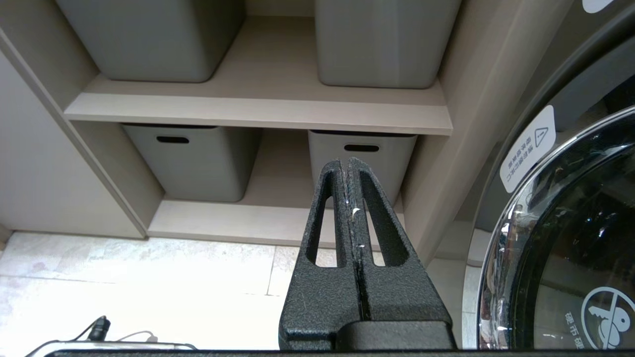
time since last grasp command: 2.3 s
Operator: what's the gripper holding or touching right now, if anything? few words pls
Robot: nothing that can be seen
Operator: is the camera less than 200 mm away from the surface at column 598, row 108
Robot: no
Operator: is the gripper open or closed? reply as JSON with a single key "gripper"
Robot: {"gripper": "closed"}
Operator: Find which of the surface at column 206, row 23 and the surface at column 132, row 164 lies farther from the camera. Use a full sentence.
Robot: Given the surface at column 206, row 23 and the surface at column 132, row 164, the farther one from the lens is the surface at column 132, row 164.
Operator: What depth would a depth sensor at the camera report for the round washing-machine door located at column 560, row 248? Use a full sentence.
Robot: The distance from the camera to the round washing-machine door located at column 560, row 248 comes out to 319 mm.
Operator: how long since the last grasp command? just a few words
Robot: 2.3 s
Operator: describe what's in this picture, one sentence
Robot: A black gripper points toward a beige shelving unit holding grey storage bins, with a round glass appliance door on the right and a pale tiled floor below.
Operator: Camera-to-surface at column 266, row 30 range? Use a full sentence.
Robot: In this image, the depth of the surface at column 266, row 30 is roughly 815 mm.
